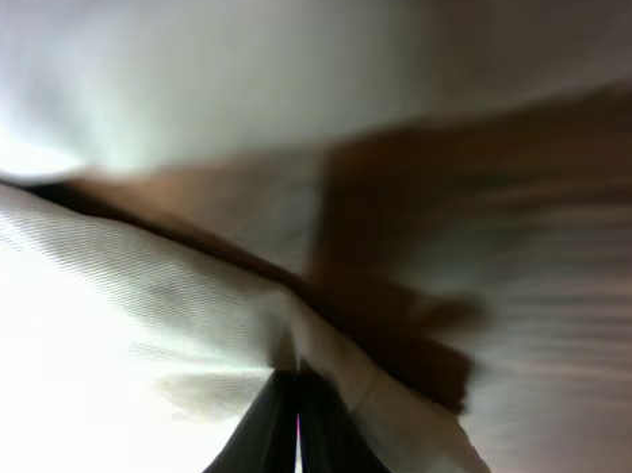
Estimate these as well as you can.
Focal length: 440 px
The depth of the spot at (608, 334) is 6.8 cm.
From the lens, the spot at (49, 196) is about 8.3 cm away.
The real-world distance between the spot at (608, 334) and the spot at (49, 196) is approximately 10.1 cm.
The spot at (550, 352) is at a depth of 7.4 cm.
